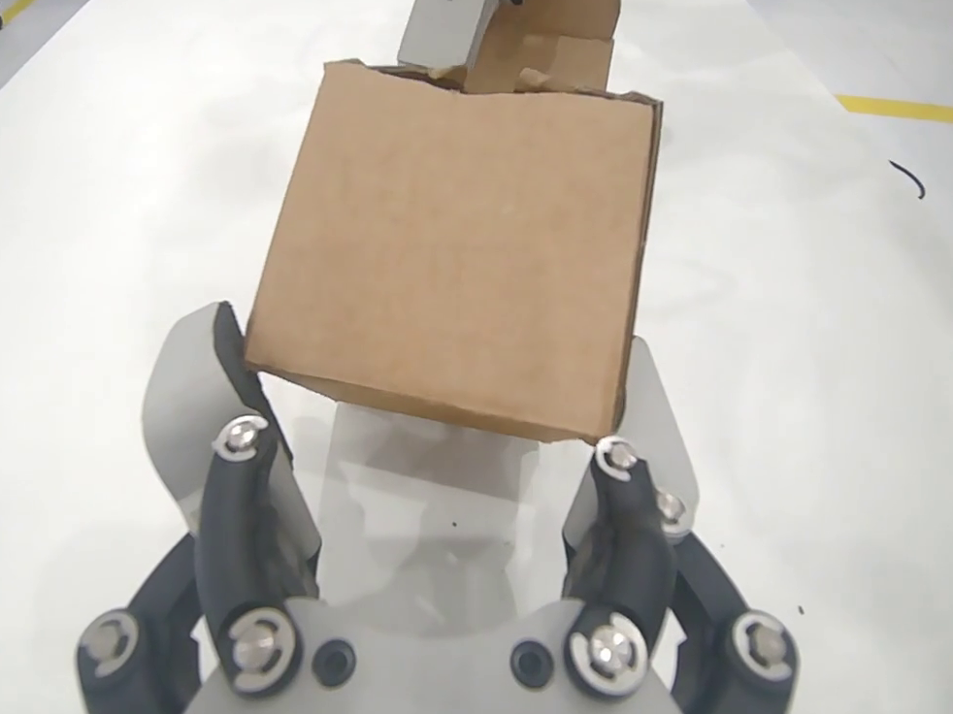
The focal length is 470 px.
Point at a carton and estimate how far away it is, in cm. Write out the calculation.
Pixel: (457, 243)
Edges: (296, 159), (647, 222)
Span in pixels = √((647 - 296)² + (222 - 159)²) = 357 px
Physical span ≈ 8.4 cm
Distance = focal length × physical span / span in pixels = 470 × 8.4 / 357 = 11.1 cm
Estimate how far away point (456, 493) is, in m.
0.159
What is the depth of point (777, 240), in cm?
23.6
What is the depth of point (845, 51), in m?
1.585
